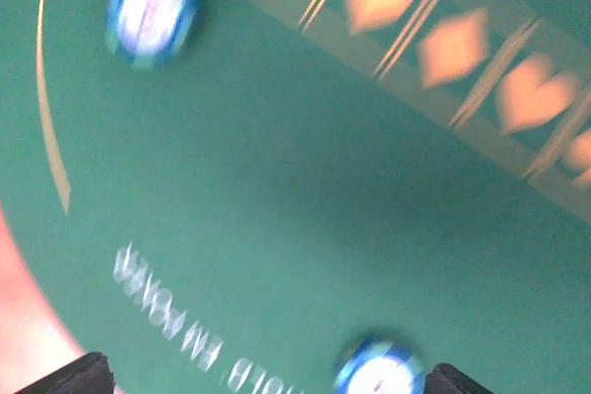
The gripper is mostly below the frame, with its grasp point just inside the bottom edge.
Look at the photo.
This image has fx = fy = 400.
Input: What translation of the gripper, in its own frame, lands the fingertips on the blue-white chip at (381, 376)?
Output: 5.0 centimeters right; 6.3 centimeters down; 6.7 centimeters forward
